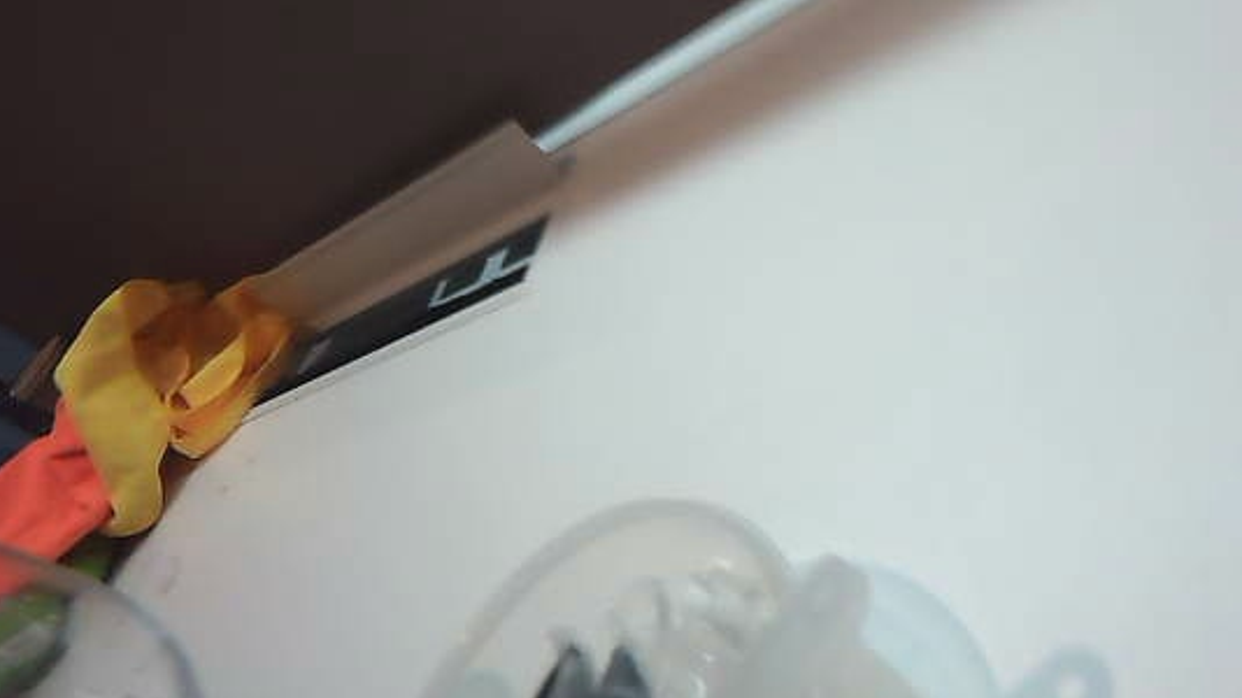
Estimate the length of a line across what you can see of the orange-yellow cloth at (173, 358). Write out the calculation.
Real size ~ 18.1 cm
Endpoints: (90, 455), (241, 281)
Size in the image = sqrt((241 - 90)**2 + (455 - 281)**2) = 230 px
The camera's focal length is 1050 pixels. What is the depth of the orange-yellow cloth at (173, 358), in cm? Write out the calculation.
Distance = focal length * real size / size in the image = 1050 * 18.1 / 230 = 82.6 cm
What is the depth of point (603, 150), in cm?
70.8
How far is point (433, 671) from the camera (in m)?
0.466
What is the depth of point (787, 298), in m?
0.461
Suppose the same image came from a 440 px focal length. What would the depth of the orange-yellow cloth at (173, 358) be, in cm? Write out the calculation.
Distance = focal length * real size / size in the image = 440 * 18.1 / 230 = 34.6 cm
